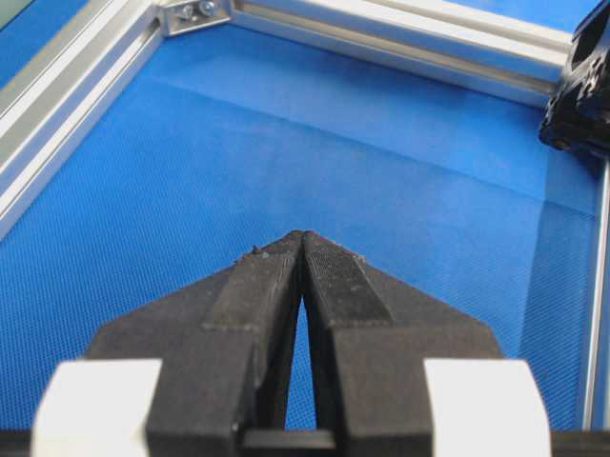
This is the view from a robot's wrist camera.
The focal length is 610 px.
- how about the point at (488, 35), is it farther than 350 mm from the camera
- no
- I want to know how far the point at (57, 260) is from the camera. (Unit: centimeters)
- 23.2 cm
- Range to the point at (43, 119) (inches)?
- 9.7 in
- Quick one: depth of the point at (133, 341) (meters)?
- 0.073 m
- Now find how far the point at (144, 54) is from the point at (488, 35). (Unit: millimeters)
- 164 mm
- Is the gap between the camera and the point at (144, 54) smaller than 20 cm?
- no
